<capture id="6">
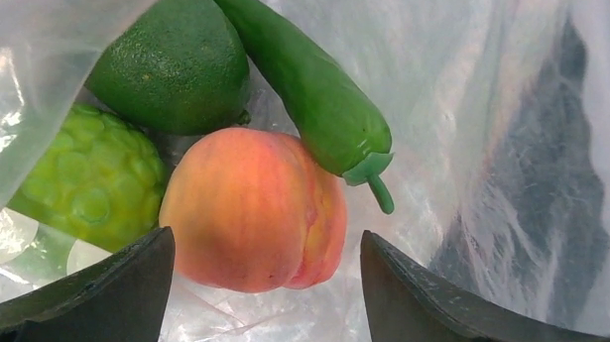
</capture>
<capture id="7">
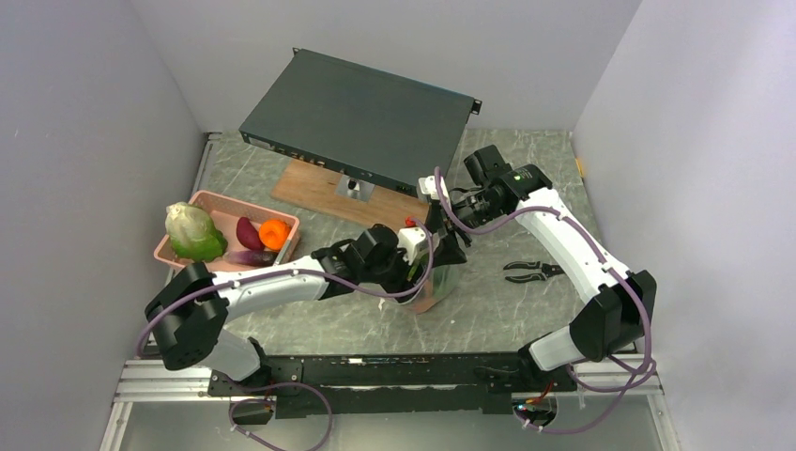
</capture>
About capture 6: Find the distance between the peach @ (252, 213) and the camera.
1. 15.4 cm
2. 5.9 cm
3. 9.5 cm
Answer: 1
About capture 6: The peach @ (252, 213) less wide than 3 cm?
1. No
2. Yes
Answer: 1
